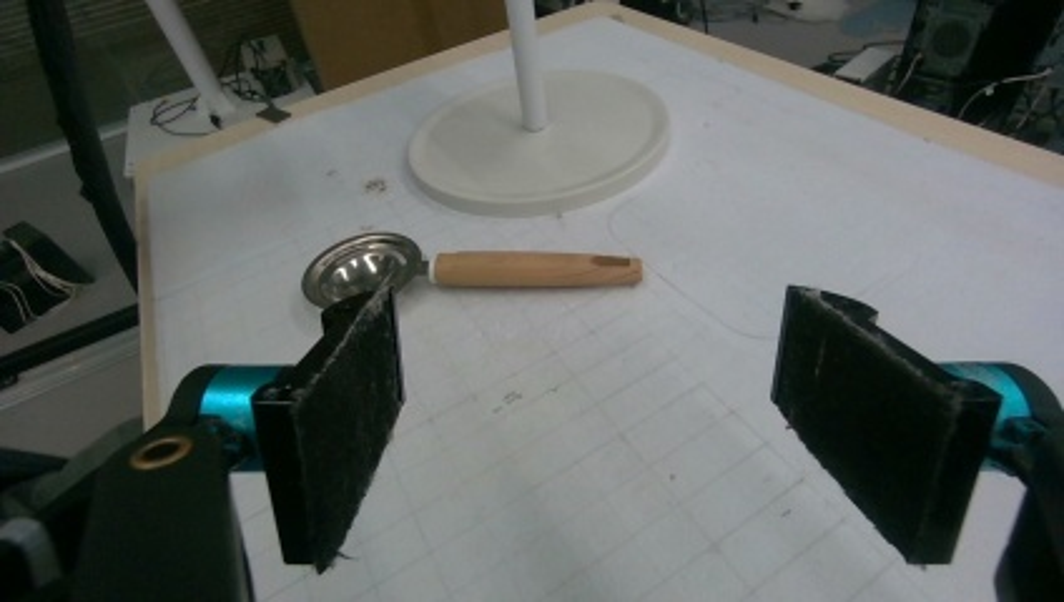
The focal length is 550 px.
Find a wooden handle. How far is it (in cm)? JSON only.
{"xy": [478, 269], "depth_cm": 31.3}
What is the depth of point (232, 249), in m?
0.395
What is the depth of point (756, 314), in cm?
28.4
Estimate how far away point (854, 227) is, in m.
0.322
